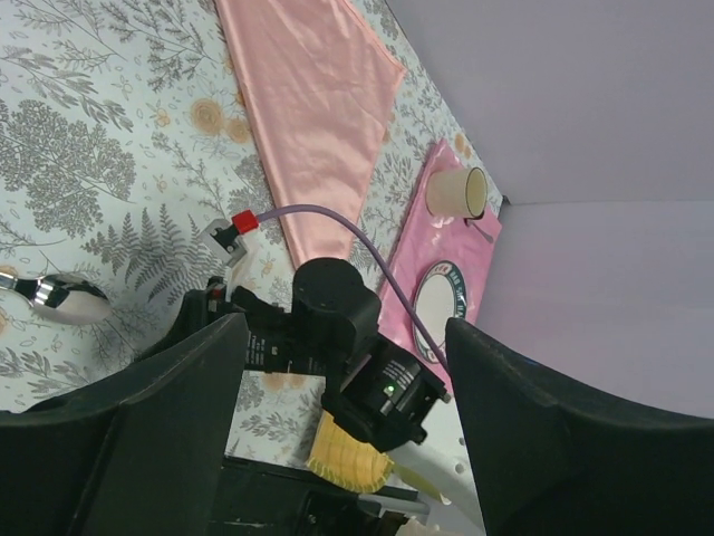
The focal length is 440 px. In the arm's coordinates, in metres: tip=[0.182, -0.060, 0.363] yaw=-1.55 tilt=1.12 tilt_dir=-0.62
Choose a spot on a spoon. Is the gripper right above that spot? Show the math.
Spoon: pixel (63, 298)
Spot straight below the gripper: (30, 273)
Gap right in the picture ≈ 0.017 m
Gap up in the picture ≈ -0.020 m
Picture right, in the arm's axes = (cos(yaw), sin(yaw)) = (cos(-1.55), sin(-1.55)) = (0.021, -1.000)
Picture up, in the arm's axes = (-sin(yaw), cos(yaw)) = (1.000, 0.021)
Move = gap right × picture right + gap up × picture up = 0.017 × (0.021, -1.000) + (-0.020) × (1.000, 0.021) = (-0.020, -0.017) m
New position = tip + move = (0.182, -0.060) + (-0.020, -0.017) = (0.162, -0.077) m
Distance to move = √((-0.020)² + (-0.017)²) = 0.026 m
Lined up (within 0.02 m)? 0.026 ≥ 0.02, so no
